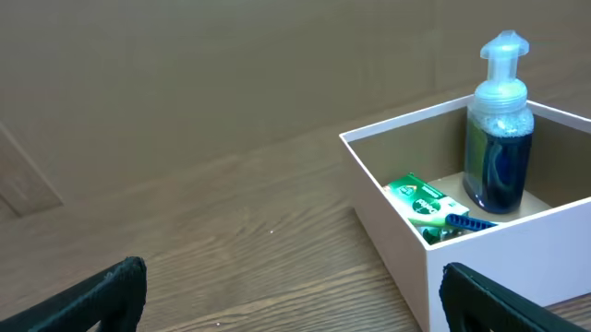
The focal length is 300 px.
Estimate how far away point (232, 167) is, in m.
0.570
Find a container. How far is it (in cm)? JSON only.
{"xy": [479, 244], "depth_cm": 17.6}
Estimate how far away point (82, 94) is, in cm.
52.1
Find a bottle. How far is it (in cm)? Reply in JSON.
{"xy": [500, 138], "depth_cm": 27.1}
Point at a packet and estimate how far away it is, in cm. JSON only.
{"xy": [420, 199], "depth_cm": 31.8}
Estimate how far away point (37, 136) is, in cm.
54.2
